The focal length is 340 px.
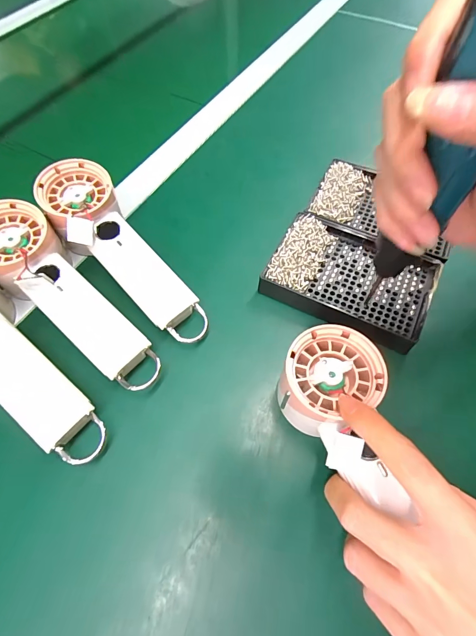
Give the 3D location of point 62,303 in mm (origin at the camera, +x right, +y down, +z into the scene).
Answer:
(-139, -12, 269)

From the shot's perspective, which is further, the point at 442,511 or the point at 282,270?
the point at 282,270

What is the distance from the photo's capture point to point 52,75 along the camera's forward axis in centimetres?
105.4

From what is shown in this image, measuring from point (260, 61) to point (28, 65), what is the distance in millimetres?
1007

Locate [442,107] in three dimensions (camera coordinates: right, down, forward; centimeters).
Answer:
(7.6, -7.9, 12.7)

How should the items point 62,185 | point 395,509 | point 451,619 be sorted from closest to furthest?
point 451,619 → point 395,509 → point 62,185

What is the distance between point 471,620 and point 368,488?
66mm

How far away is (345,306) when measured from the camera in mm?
288

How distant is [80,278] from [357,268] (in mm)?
240

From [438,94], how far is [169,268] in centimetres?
22.1

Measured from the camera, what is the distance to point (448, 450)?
244 millimetres

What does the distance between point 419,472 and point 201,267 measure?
231 millimetres

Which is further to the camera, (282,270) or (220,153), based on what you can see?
(220,153)

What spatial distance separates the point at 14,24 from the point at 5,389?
712mm

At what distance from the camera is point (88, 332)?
0.27 metres

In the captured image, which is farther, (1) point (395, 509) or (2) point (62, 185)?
(2) point (62, 185)

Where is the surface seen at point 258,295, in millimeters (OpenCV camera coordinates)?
(18, -21, 310)

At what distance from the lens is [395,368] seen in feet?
0.90

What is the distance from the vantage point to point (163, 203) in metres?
0.37

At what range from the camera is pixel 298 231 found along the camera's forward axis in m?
0.31

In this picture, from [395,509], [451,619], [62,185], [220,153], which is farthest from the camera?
[220,153]

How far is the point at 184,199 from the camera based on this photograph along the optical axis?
377mm

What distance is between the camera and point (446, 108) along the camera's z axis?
127mm
